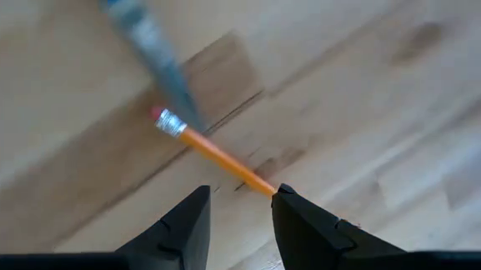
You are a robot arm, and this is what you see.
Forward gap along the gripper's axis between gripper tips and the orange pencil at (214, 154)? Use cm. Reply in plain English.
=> The along-axis distance from the fingertips to the orange pencil at (214, 154) works out to 4.8 centimetres.
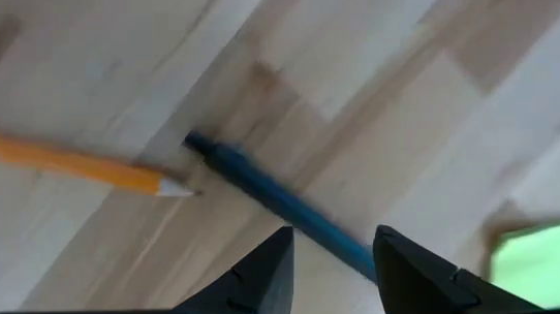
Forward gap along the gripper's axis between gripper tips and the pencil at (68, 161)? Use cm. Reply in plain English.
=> The along-axis distance from the fingertips to the pencil at (68, 161) works out to 0.7 centimetres.
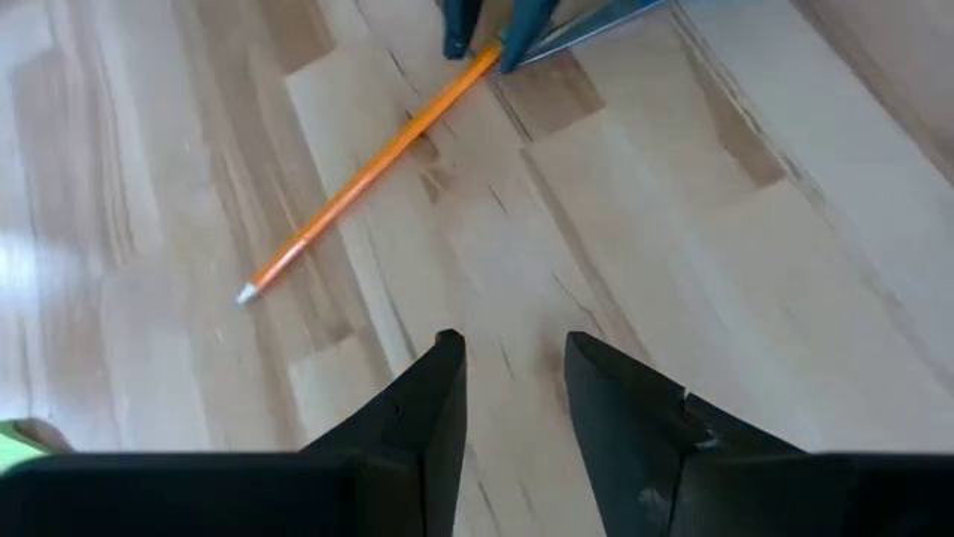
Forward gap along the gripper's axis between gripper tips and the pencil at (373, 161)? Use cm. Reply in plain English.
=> The along-axis distance from the fingertips to the pencil at (373, 161) works out to 13.4 centimetres.
